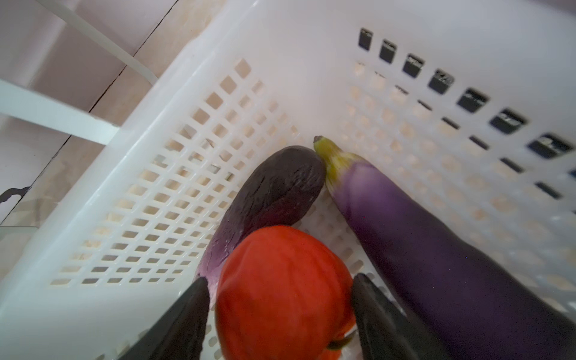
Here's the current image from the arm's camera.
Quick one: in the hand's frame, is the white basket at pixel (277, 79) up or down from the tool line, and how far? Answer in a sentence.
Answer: The gripper's vertical error to the white basket at pixel (277, 79), expressed in its own frame, is 8.0 centimeters up.
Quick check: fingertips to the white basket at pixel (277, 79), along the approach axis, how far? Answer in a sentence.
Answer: The approach depth from the fingertips to the white basket is about 5.8 centimeters.
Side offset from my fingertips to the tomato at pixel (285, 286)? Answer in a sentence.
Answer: To line the gripper up with the tomato at pixel (285, 286), it needs to move 0.3 centimeters right.
